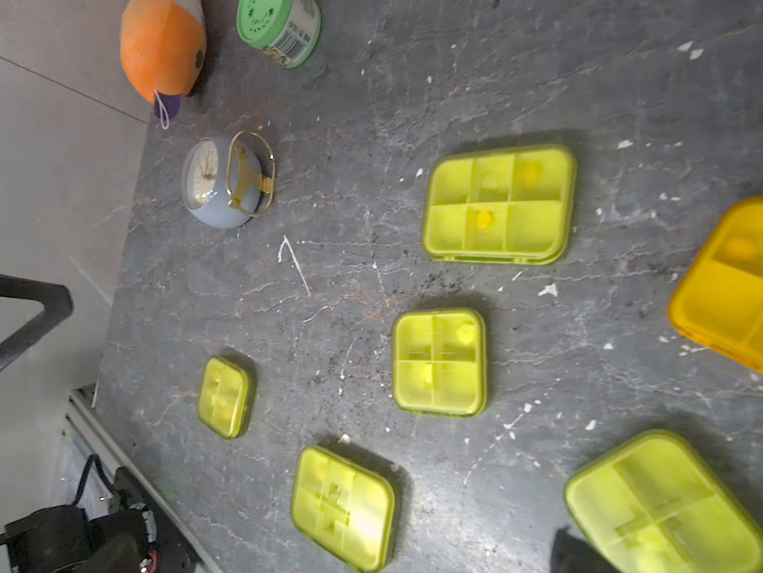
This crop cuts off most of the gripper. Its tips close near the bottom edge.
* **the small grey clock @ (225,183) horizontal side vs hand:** left
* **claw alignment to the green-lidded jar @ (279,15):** left 3 inches and up 6 inches
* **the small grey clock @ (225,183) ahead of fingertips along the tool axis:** 14 inches
